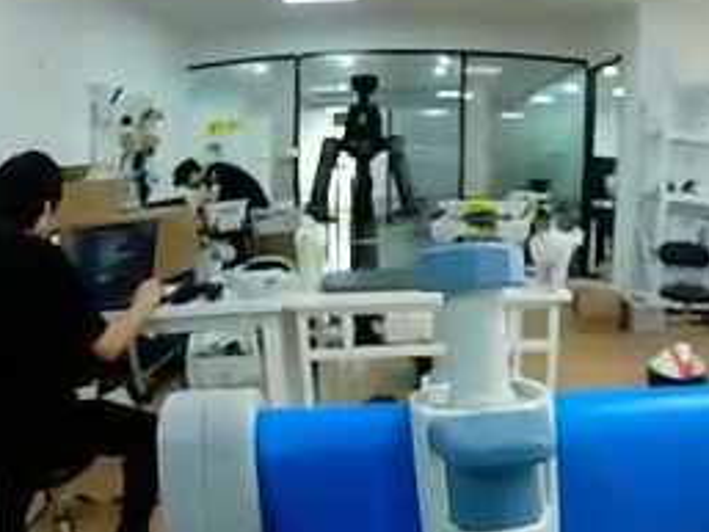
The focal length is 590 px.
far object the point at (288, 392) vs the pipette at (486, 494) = The point at (288, 392).
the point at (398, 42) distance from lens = 5.47 meters.
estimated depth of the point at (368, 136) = 2.93 meters.
